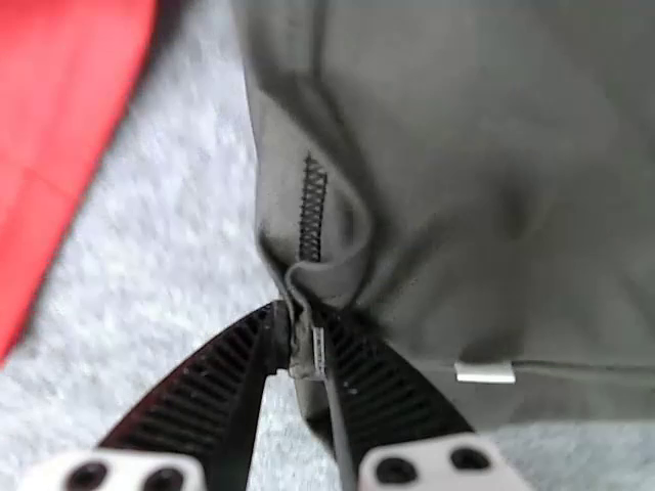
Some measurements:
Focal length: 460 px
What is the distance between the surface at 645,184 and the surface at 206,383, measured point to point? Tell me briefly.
Somewhere around 12.5 centimetres.
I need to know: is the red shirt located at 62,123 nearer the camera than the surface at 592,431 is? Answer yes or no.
Yes.
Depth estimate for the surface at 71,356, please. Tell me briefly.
15.9 centimetres.
